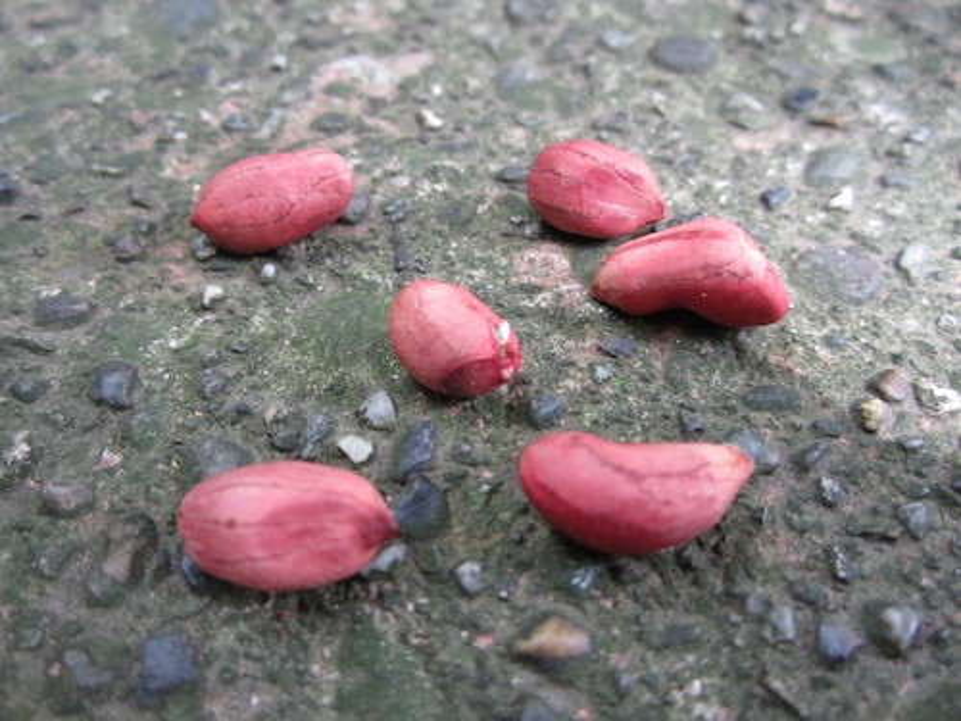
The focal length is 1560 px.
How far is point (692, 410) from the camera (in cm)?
12.6
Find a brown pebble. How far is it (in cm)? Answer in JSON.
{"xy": [554, 641], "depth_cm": 11.0}
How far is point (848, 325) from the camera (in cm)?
13.4
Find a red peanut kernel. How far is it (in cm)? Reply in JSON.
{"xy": [631, 489], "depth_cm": 10.8}
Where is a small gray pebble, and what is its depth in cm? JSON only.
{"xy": [683, 54], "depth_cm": 16.6}
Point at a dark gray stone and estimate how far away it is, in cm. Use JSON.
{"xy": [166, 666], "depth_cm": 11.0}
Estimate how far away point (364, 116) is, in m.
0.158
